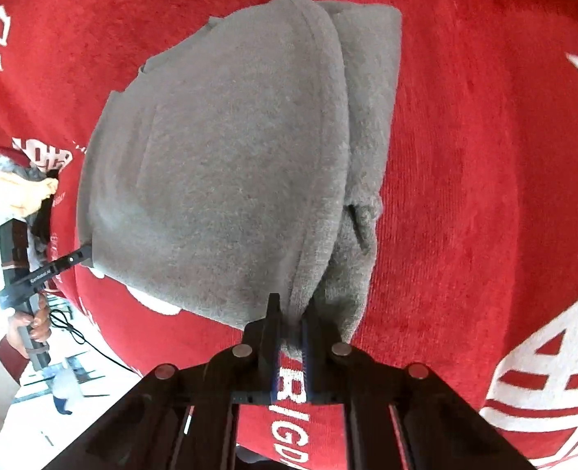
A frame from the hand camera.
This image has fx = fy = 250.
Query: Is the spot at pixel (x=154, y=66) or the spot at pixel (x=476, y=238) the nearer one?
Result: That would be the spot at pixel (x=476, y=238).
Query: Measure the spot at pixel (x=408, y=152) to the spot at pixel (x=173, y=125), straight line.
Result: About 176 millimetres apart.
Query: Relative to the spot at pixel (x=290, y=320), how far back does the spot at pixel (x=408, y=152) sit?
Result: Just about 26 millimetres.
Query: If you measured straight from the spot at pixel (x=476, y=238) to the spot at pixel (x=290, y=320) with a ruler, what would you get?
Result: About 115 millimetres.
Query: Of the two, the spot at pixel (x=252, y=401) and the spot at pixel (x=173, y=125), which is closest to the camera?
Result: The spot at pixel (x=252, y=401) is closest.
